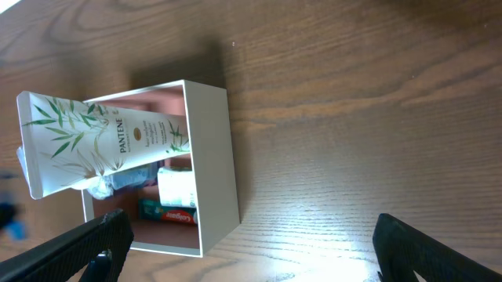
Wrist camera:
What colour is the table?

Brown

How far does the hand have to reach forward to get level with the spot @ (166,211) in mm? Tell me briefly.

233 millimetres in the pointing direction.

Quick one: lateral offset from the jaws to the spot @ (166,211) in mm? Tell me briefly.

126 millimetres to the left.

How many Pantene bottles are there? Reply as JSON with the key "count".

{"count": 1}

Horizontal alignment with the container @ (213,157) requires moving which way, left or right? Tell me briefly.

Left!

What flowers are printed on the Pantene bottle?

It has leaves printed on it, not flowers.

